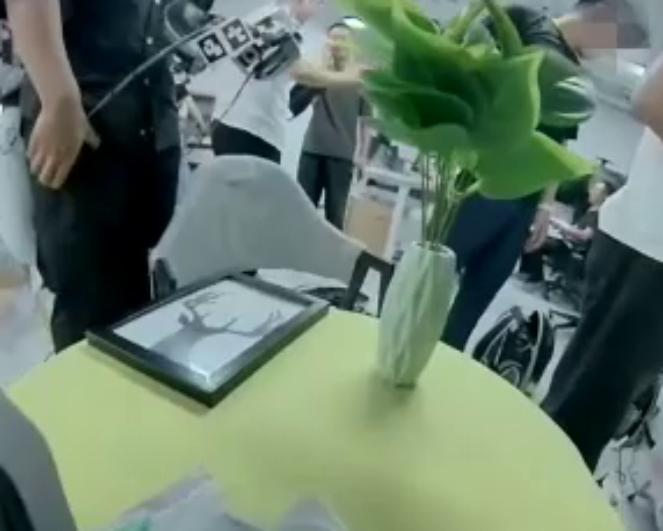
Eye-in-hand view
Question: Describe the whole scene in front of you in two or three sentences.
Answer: A yellow-green table with a rounded edge holds a framed deer picture and a pale vase of large green leaves. A grey chair stands behind the table. Several people are standing around the busy room in the background.

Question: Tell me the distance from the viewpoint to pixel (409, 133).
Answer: The z-distance from the camera to pixel (409, 133) is 7.6 inches.

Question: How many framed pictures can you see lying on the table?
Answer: There is one framed picture on the table.

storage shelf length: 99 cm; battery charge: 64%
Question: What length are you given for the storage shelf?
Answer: The storage shelf is 99 cm long.

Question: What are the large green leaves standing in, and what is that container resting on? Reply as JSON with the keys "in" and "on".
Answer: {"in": "vase", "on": "table"}

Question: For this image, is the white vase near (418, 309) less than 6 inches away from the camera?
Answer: no

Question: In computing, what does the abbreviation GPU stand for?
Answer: Graphics processing unit

